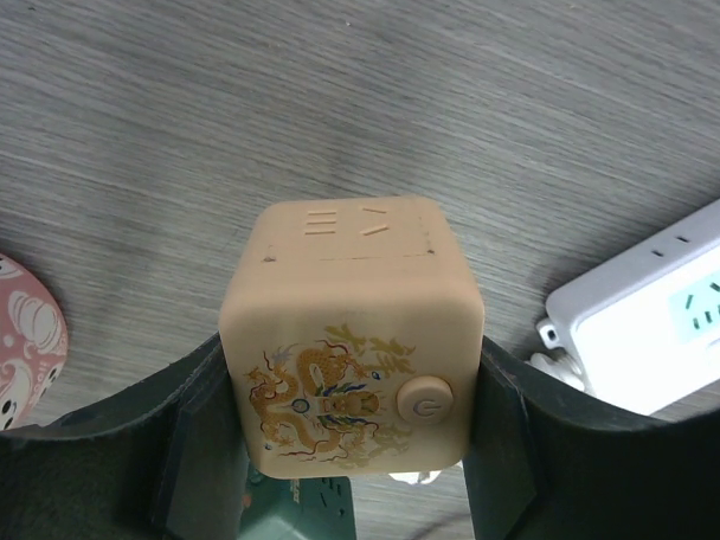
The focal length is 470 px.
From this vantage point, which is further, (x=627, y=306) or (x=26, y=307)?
(x=627, y=306)

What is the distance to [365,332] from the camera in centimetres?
9.5

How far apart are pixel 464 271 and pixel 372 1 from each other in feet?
0.43

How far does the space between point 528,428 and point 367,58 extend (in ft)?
0.52

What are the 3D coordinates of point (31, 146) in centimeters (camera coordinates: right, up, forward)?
(-13.2, 5.0, 18.6)

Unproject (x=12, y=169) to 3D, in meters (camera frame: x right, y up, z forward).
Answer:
(-0.142, 0.041, 0.189)

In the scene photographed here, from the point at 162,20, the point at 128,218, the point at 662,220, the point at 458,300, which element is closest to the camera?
the point at 458,300

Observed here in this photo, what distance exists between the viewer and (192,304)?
8.68 inches

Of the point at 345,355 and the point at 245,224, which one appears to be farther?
the point at 245,224

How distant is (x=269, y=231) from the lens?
0.12 m

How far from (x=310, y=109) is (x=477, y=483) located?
0.15 m

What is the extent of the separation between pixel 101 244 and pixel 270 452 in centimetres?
14.5

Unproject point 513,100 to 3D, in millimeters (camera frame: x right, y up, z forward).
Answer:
(66, 73, 197)

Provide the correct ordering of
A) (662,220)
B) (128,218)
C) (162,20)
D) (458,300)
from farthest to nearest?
1. (662,220)
2. (128,218)
3. (162,20)
4. (458,300)

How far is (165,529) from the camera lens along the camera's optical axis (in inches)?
2.77

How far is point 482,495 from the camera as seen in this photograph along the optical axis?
0.10 meters

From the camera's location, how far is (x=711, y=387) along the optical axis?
27.4 cm

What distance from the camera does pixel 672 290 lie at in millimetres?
207

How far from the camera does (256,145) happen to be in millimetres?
195

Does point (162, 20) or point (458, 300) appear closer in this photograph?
point (458, 300)

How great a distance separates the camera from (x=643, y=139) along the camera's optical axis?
210 millimetres

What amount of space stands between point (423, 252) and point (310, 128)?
0.11 meters

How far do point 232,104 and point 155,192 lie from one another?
0.05 m
